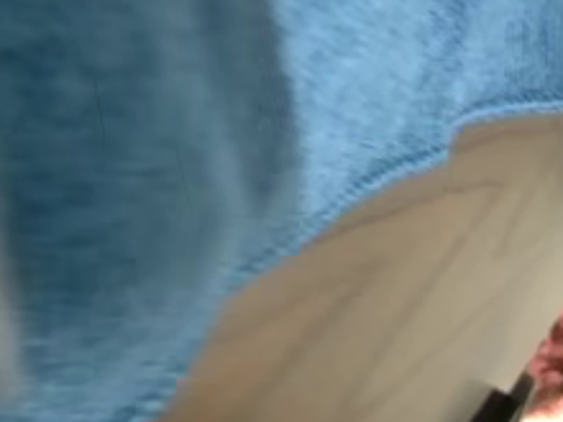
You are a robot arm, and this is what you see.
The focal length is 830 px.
Which object lies further away from the lens, pixel (354,290) or pixel (3,75)? Format: JSON Answer: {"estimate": "pixel (354,290)"}
What distance separates pixel (190,303) from the camera (mm)? Format: JSON Answer: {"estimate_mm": 103}
Can you tell me whether pixel (362,400) or pixel (520,277) is closer to the camera? Format: JSON Answer: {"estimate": "pixel (362,400)"}
